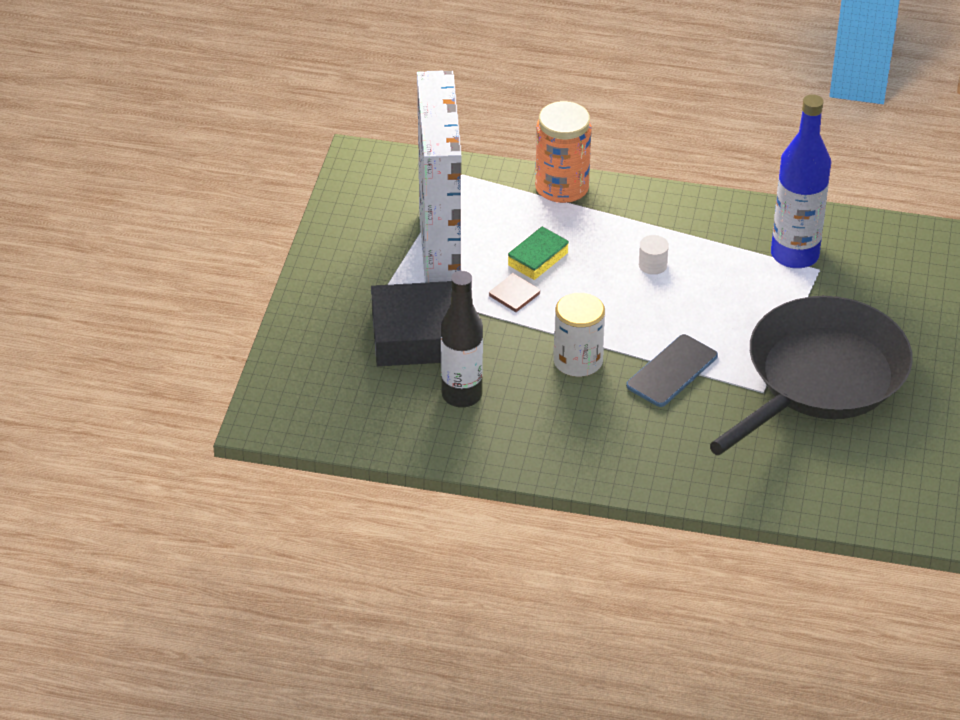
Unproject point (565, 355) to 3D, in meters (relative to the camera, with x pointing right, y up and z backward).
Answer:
(0.126, 0.007, -3.837)

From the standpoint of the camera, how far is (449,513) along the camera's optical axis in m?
4.81

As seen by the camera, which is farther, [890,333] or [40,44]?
[40,44]

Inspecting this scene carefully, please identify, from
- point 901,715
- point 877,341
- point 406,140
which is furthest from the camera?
point 406,140

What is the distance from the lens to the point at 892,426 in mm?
3794

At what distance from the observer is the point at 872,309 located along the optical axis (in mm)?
3903

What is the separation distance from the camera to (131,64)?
18.882 ft

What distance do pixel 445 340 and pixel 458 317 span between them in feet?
0.16

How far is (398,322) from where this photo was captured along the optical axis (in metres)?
3.87

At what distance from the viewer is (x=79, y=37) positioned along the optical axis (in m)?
5.82

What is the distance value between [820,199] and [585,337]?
0.44 metres

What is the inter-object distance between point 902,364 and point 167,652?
146.8cm

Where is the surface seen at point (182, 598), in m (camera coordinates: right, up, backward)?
(-0.532, -0.426, -4.657)

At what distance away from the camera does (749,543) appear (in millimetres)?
4757

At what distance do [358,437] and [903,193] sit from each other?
2.04 m

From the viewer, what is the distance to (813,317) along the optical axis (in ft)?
12.88

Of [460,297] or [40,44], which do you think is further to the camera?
[40,44]
